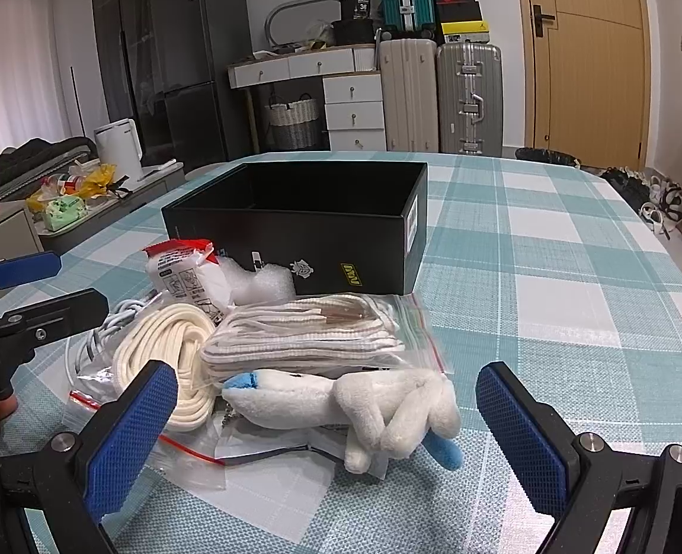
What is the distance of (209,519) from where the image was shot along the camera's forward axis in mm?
123

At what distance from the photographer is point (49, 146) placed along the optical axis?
1.623 metres

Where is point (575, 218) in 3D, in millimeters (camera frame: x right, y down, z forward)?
(263, -62, 344)

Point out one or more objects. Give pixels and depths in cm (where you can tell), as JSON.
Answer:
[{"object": "open black box", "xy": [310, 221], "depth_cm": 20.7}, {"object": "red-and-white plastic packet", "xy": [186, 275], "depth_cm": 20.3}, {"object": "cream rope coil", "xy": [168, 358]}, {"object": "table", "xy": [577, 298], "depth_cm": 22.9}]

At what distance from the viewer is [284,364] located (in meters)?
0.156

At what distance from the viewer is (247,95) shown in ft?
7.070

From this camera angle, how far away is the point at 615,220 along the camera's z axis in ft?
1.098

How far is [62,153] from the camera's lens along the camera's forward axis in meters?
1.497

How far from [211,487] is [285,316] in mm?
94

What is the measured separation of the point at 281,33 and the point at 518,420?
2.669 m

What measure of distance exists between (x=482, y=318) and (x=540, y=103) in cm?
232.7

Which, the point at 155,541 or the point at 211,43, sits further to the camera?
the point at 211,43

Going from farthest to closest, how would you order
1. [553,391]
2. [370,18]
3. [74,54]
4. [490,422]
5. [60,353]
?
[74,54]
[370,18]
[60,353]
[553,391]
[490,422]

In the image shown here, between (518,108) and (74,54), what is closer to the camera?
(518,108)

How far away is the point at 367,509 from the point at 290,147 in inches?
87.56

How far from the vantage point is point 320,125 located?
214.1 cm

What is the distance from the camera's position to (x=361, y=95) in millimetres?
1849

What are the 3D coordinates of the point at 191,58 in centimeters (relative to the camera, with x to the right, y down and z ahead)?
(-99.4, -145.3, 196.2)
